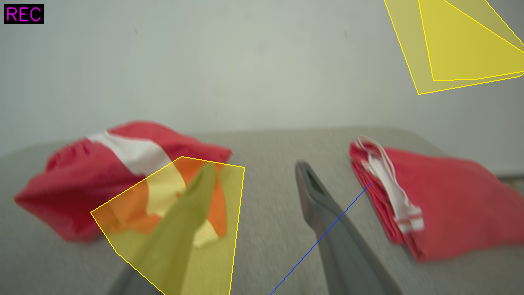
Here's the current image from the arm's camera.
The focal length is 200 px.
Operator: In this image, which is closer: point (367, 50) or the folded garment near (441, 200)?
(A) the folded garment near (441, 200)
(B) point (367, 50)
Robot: (A) the folded garment near (441, 200)
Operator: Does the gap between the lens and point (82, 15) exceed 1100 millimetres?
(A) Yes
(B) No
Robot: (B) No
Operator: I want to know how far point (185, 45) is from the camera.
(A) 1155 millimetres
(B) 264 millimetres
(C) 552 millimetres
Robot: (C) 552 millimetres
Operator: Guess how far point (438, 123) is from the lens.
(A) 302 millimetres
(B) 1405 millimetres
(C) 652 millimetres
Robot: (C) 652 millimetres
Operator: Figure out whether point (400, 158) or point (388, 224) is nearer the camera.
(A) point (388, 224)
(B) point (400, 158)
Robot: (A) point (388, 224)
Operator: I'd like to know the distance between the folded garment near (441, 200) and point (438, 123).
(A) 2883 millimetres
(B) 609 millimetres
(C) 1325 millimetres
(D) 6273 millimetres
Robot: (B) 609 millimetres
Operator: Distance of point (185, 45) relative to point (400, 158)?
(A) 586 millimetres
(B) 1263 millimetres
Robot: (A) 586 millimetres
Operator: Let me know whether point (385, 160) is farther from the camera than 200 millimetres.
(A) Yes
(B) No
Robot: (A) Yes
